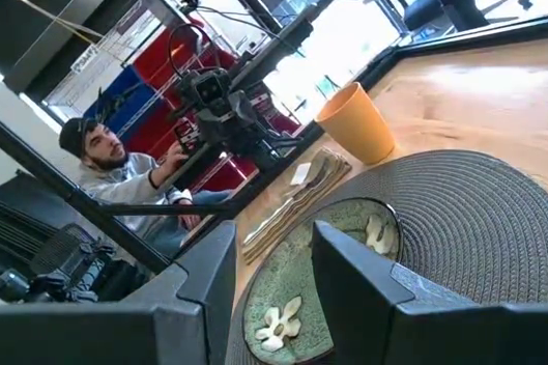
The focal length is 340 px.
**Question:** From this photo, how wide is the cup at (351, 120)?
A) 2.6 inches
B) 1.4 inches
**Answer:** A

**Question:** Find the depth of the cup at (351, 120).
A) 84.6 inches
B) 50.2 inches
C) 17.6 inches
D) 29.8 inches
**Answer:** C

**Question:** how long is the cup at (351, 120) actually, not in the image
A) 2.6 inches
B) 4.7 inches
**Answer:** B

